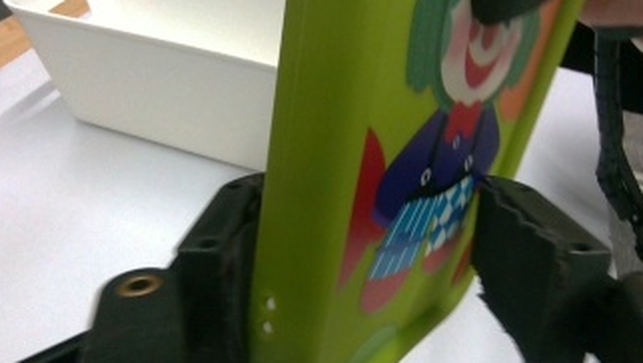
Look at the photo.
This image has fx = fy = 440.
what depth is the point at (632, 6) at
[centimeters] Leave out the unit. 12.5
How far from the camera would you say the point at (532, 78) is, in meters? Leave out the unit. 0.090
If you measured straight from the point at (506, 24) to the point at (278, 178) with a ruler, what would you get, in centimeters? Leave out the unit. 4.6
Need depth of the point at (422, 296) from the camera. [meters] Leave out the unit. 0.092
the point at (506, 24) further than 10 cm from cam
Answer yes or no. no
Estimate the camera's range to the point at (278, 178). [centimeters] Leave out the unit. 5.3
